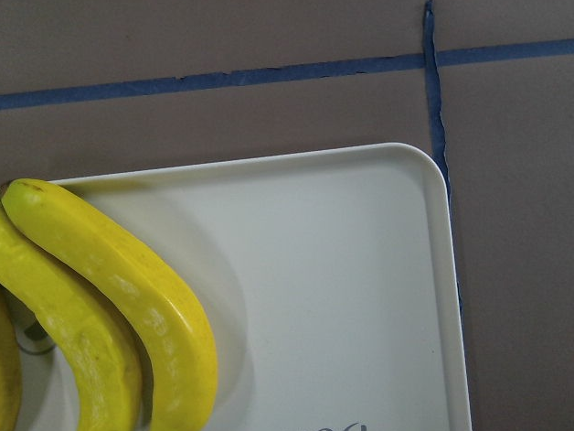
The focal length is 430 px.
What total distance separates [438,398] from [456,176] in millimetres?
149

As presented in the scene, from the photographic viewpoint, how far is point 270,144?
28.1 centimetres

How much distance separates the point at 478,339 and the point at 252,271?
158mm

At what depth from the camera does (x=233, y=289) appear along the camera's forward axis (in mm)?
282

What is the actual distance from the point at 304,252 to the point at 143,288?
0.338 ft

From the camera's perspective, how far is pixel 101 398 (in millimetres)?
250

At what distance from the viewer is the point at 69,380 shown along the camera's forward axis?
28.2 cm

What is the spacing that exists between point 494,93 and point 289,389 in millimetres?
240

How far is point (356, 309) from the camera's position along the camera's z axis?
28.2cm

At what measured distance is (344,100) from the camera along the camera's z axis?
0.923 feet

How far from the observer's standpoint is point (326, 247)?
0.28 meters

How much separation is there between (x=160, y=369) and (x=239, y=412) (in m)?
0.07

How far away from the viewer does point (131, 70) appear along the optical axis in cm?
27.9

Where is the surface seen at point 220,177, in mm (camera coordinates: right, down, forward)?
(-43, -25, 279)

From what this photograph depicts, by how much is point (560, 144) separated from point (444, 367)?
169 millimetres

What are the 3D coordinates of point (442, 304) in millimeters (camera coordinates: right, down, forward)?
(103, 59, 281)

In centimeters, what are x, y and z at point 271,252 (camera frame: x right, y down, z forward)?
(-1.1, 2.4, 28.1)

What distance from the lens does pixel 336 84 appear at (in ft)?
0.92
